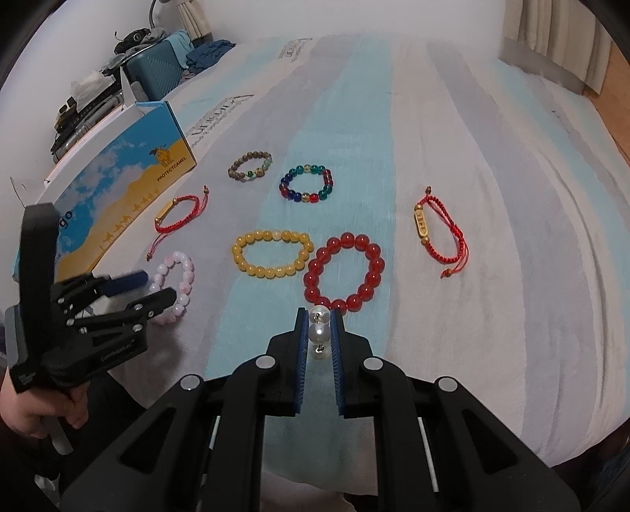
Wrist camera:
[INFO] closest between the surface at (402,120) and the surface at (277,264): the surface at (277,264)
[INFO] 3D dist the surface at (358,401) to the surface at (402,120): 42.1 centimetres
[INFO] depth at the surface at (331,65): 56.5 centimetres
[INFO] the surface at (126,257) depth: 24.5 centimetres
